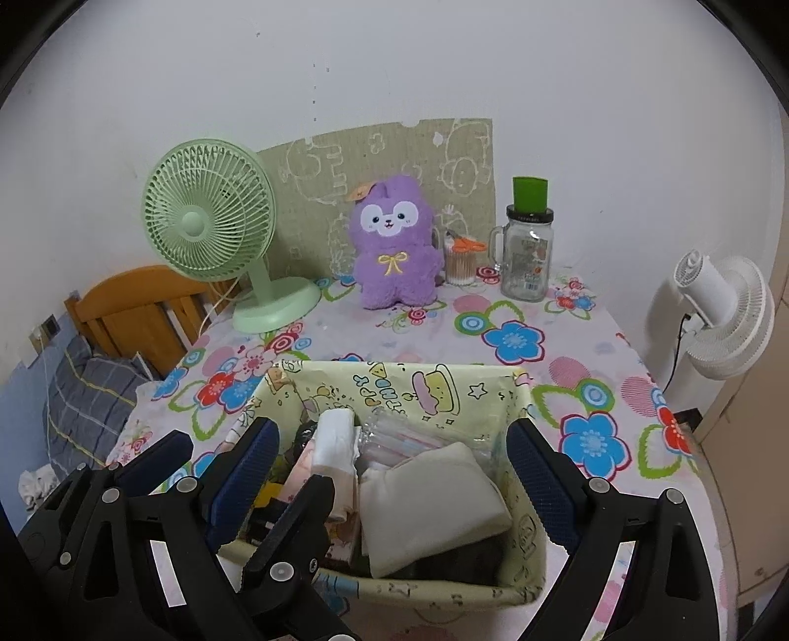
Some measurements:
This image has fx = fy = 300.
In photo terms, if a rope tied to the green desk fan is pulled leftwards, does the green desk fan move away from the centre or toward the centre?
Away from the centre
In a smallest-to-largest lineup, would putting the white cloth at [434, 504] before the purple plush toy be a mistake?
No
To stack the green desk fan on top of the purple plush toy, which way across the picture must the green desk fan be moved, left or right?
Right
